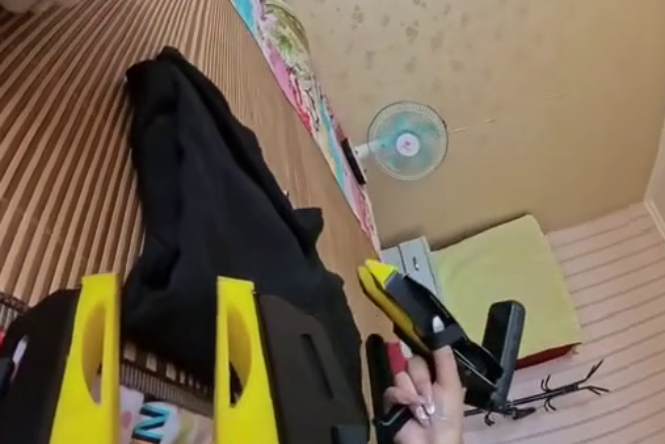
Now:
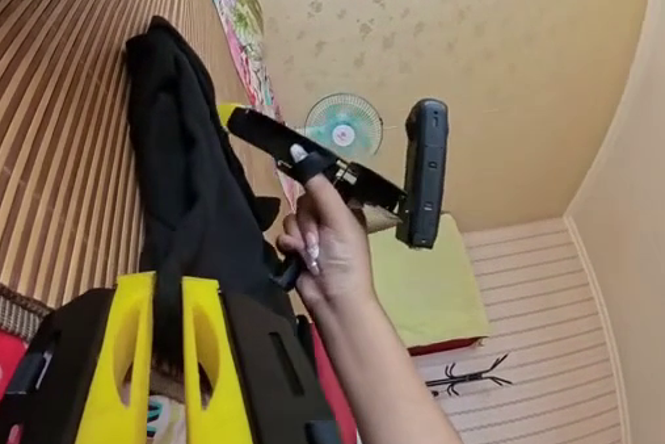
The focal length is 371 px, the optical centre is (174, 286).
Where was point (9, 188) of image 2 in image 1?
out of view
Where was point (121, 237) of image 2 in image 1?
[117, 245]
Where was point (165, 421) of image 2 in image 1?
[175, 428]
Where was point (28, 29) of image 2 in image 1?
[16, 75]
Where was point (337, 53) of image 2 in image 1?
[388, 61]
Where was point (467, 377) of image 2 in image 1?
[563, 389]
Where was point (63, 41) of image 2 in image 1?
[54, 80]
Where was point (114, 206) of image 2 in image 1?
[110, 219]
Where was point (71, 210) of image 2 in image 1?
[58, 224]
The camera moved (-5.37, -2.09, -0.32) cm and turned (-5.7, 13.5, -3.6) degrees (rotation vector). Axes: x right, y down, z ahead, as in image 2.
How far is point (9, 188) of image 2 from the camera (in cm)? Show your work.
Match in image 1: out of view, so can't triangulate
Depth by eye ≈ 13.5 cm
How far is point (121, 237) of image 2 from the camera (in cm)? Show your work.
Match in image 1: (117, 245)
Lens distortion: small
With the camera's turn undone = (117, 245) rotated by (5.7, -13.5, 3.6) degrees = (25, 196)
Disparity in x = 25 − 121 = -96 px
Pixels from centre = 25 − 174 = -149 px
Depth = (focal length × move right − pixels from centre × move ahead) ÷ disparity = (371 × (-5.37) − (-149) × (-0.32)) ÷ (-96) = (-1992.27 − 47.68) ÷ (-96) = -2039.95 ÷ (-96) = 21.2 cm
